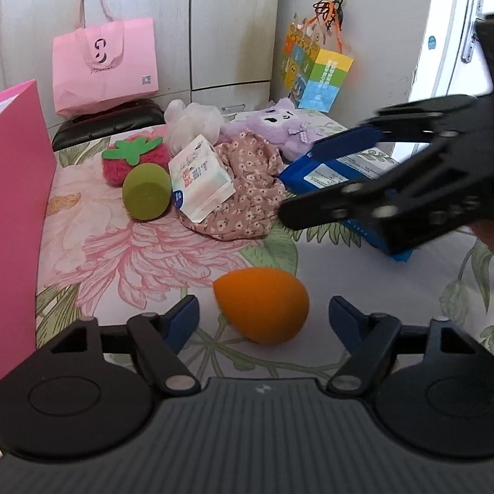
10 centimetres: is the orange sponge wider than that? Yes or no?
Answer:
No.
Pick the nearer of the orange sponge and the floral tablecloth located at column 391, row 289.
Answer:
The orange sponge.
